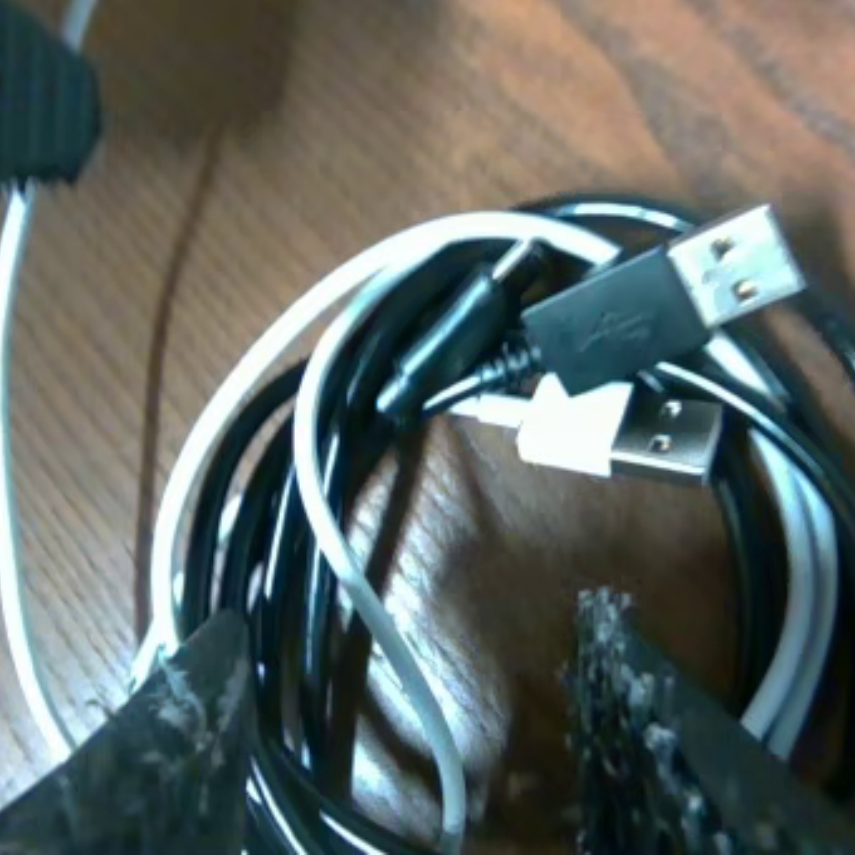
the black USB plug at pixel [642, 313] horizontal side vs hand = right
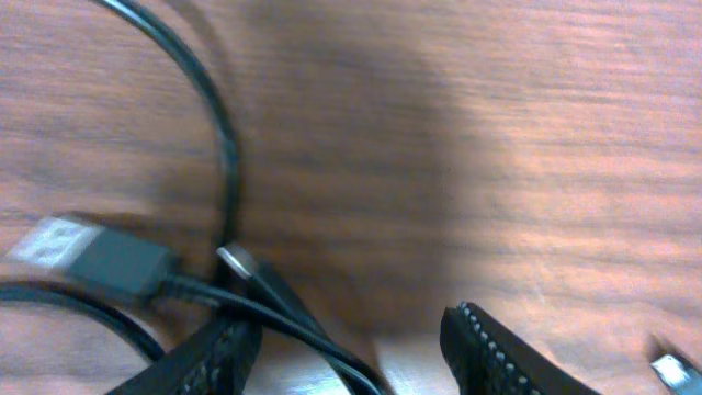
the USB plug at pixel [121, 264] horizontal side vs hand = left
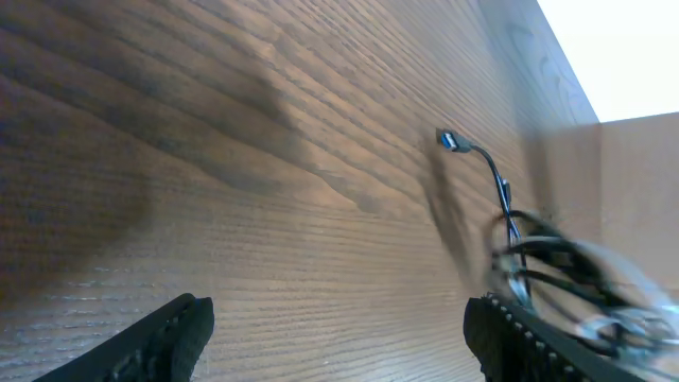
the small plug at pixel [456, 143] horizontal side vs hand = right
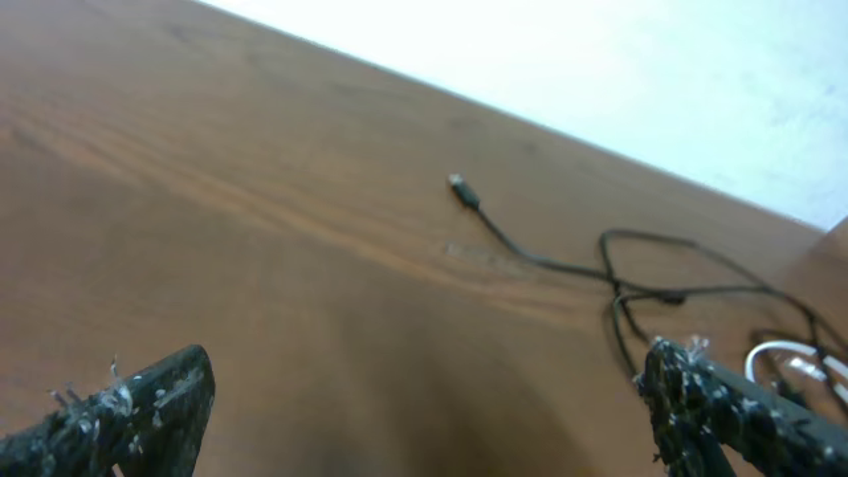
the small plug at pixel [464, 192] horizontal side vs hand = right
